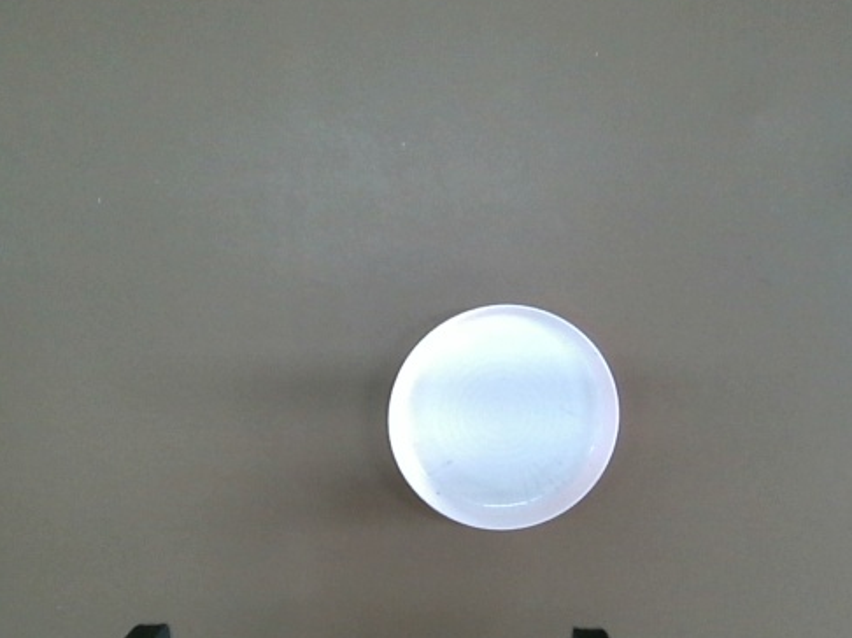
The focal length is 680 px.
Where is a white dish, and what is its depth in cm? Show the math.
Pixel: (502, 411)
Endpoints: (388, 417), (617, 417)
Size in pixels = 617 - 388 = 229 px
True size ~ 18.5 cm
Depth = focal length * true size / size in pixels = 680 * 18.5 / 229 = 54.9 cm
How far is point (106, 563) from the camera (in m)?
0.584
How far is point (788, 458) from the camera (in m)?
0.573
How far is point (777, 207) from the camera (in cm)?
53.4
